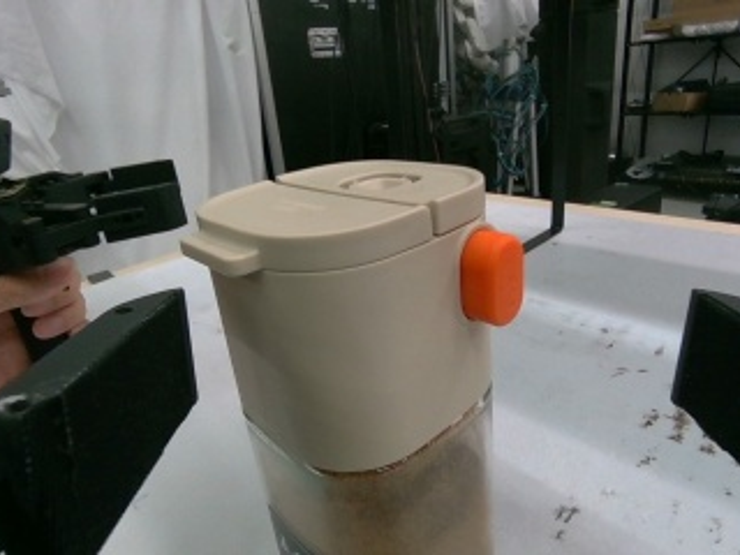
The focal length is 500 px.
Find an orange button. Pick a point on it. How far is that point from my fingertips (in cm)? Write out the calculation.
Where the fingertips would meet: pixel (425, 305), depth ≈ 11.2 cm
Orange button: pixel (496, 276), depth ≈ 10.1 cm
Ahead = object depth − fingertip depth = 10.1 − 11.2 = -1.1 cm
Right of the fingertips ≈ 1.3 cm
Down from the fingertips ≈ -0.7 cm
Total distance = √(ahead² + right² + down²) = √((-1.1)² + 1.3² + (-0.7)²) = 1.8 cm
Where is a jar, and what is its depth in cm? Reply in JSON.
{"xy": [359, 348], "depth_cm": 9.7}
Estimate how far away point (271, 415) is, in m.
0.113
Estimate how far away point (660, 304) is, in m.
0.315
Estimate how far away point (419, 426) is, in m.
0.109
